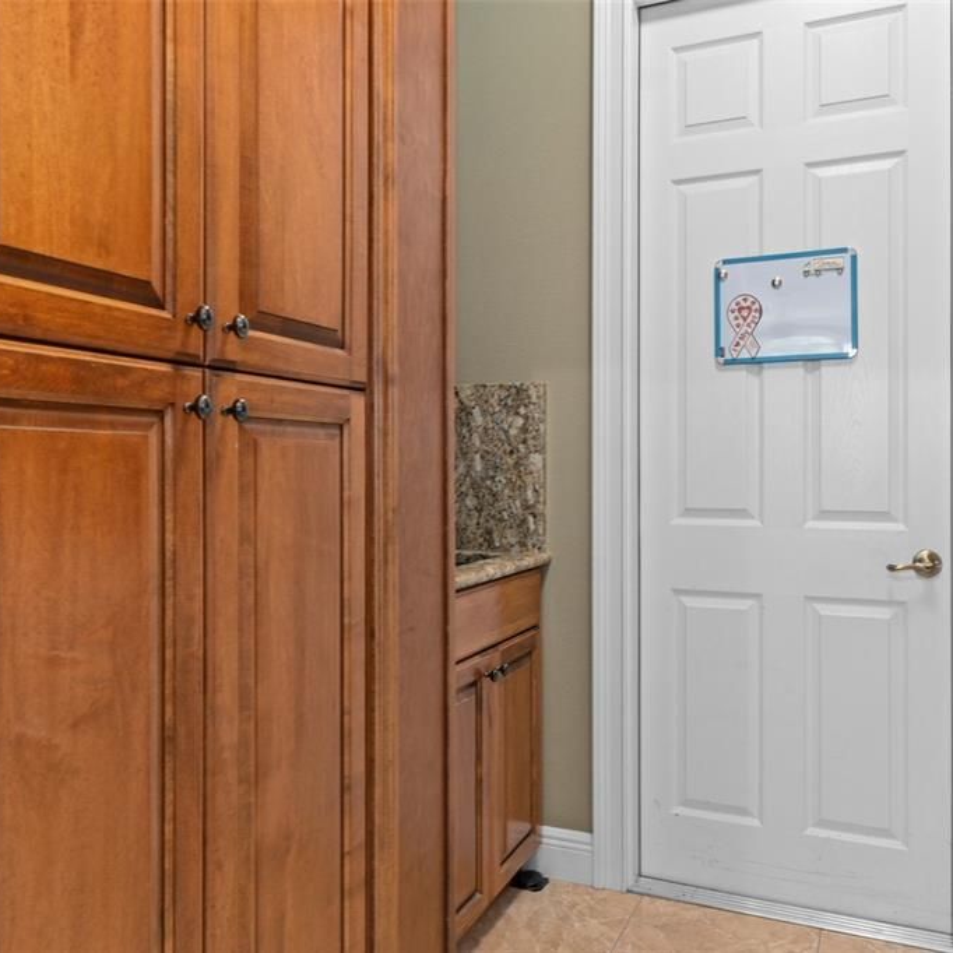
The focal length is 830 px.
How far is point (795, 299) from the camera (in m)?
2.105
